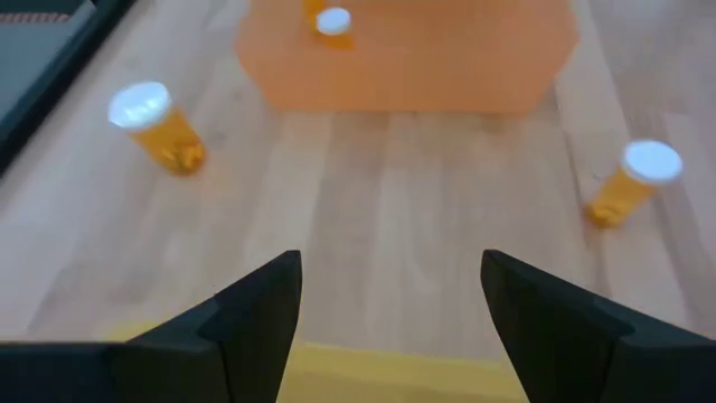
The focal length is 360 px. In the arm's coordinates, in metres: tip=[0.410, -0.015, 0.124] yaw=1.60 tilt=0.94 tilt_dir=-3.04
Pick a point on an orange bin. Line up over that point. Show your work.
Orange bin: pixel (407, 56)
Spot straight below the gripper: (400, 355)
Error right in the picture: about 0.017 m
Error up in the picture: about 0.188 m
Picture right, in the arm's axes = (cos(yaw), sin(yaw)) = (cos(1.60), sin(1.60)) = (-0.029, 1.000)
Picture up, in the arm's axes = (-sin(yaw), cos(yaw)) = (-1.000, -0.029)
Move = error right * picture right + error up * picture up = 0.017 * (-0.029, 1.000) + 0.188 * (-1.000, -0.029) = (-0.188, 0.012) m
Goal = tip + move = (0.410, -0.015) + (-0.188, 0.012) = (0.222, -0.003) m
Length of the move = sqrt((-0.188)^2 + 0.012^2) = 0.188 m
Lined up to begin with (within 0.02 m)? 0.188 >= 0.02, so no
